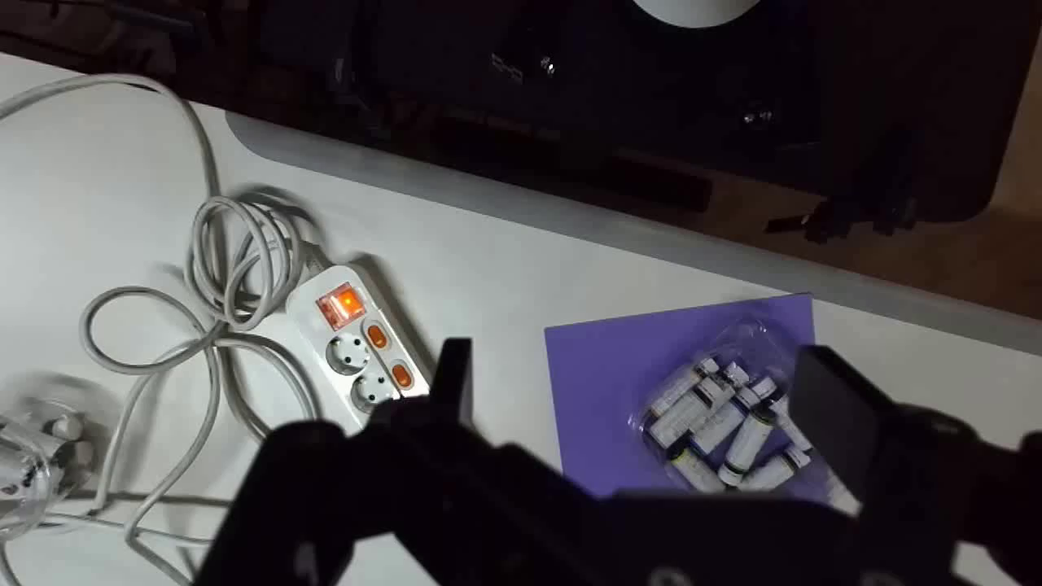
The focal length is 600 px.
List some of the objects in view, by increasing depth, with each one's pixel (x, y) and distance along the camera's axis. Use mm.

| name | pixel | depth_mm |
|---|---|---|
| clear plastic container | [667, 417] | 551 |
| white power strip | [361, 349] | 552 |
| small white bottle | [750, 437] | 552 |
| small white bottle | [732, 414] | 554 |
| small white bottle | [685, 378] | 555 |
| small white bottle | [782, 466] | 562 |
| small white bottle | [693, 469] | 566 |
| purple paper sheet | [601, 372] | 580 |

